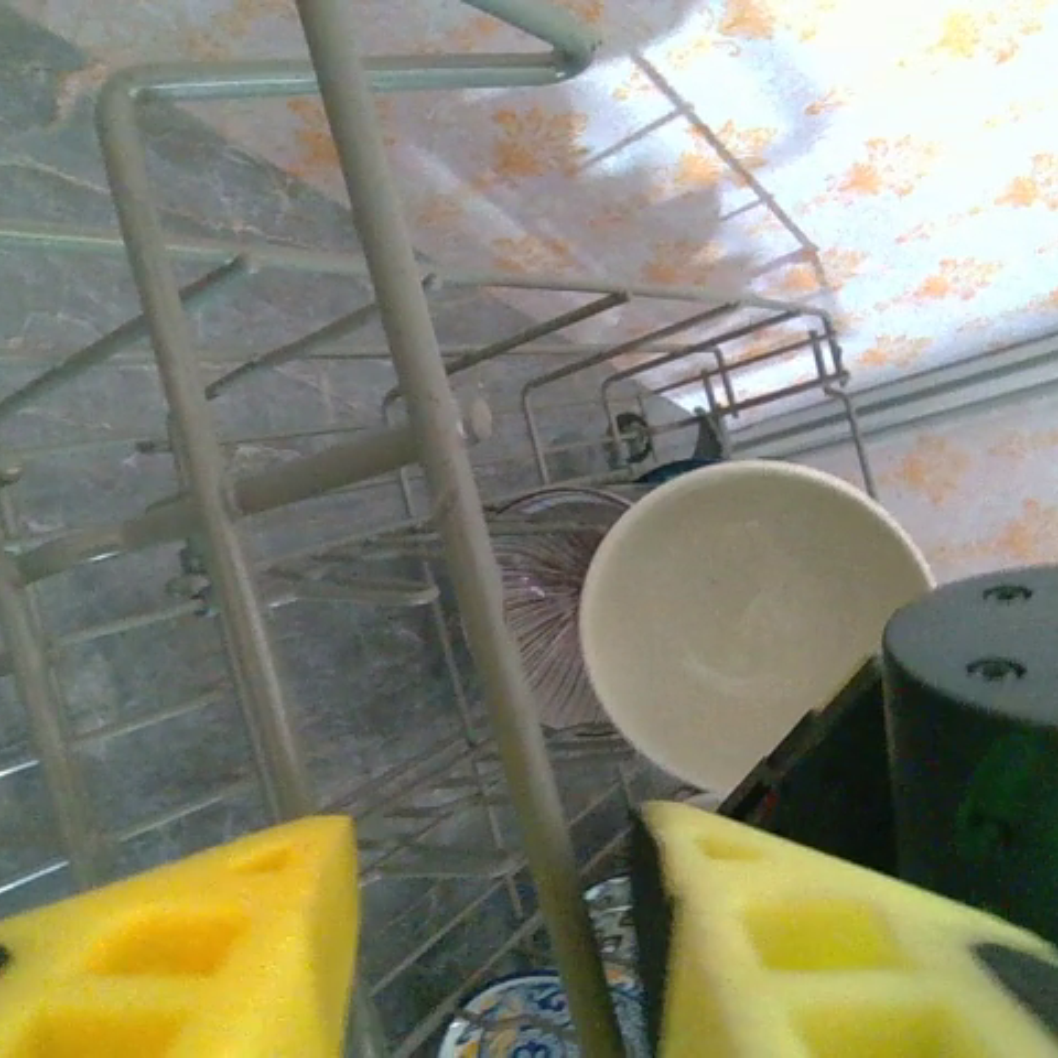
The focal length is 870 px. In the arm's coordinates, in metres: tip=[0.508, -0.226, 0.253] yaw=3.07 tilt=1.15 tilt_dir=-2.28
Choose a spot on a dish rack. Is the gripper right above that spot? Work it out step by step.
Dish rack: pixel (481, 847)
Going straight down, the gripper lands at: (498, 851)
Gap right in the picture ≈ 0.272 m
Gap up in the picture ≈ 0.007 m
Picture right, in the arm's axes = (cos(yaw), sin(yaw)) = (cos(3.07), sin(3.07)) = (-0.997, 0.072)
Picture up, in the arm's axes = (-sin(yaw), cos(yaw)) = (-0.072, -0.997)
Move = gap right × picture right + gap up × picture up = 0.272 × (-0.997, 0.072) + 0.007 × (-0.072, -0.997) = (-0.272, 0.013) m
New position = tip + move = (0.508, -0.226) + (-0.272, 0.013) = (0.236, -0.213) m
Distance to move = √((-0.272)² + 0.013²) = 0.272 m
Lined up (within 0.02 m)? 0.272 ≥ 0.02, so no
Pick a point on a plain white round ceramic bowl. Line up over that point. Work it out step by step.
Plain white round ceramic bowl: pixel (741, 594)
Going straight down, the gripper lands at: (498, 851)
Gap right in the picture ≈ 0.208 m
Gap up in the picture ≈ 0.088 m
Picture right, in the arm's axes = (cos(yaw), sin(yaw)) = (cos(3.07), sin(3.07)) = (-0.997, 0.072)
Picture up, in the arm's axes = (-sin(yaw), cos(yaw)) = (-0.072, -0.997)
Move = gap right × picture right + gap up × picture up = 0.208 × (-0.997, 0.072) + 0.088 × (-0.072, -0.997) = (-0.214, -0.073) m
New position = tip + move = (0.508, -0.226) + (-0.214, -0.073) = (0.294, -0.299) m
Distance to move = √((-0.214)² + (-0.073)²) = 0.226 m
Lined up before the move (within 0.02 m)? 0.226 ≥ 0.02, so no
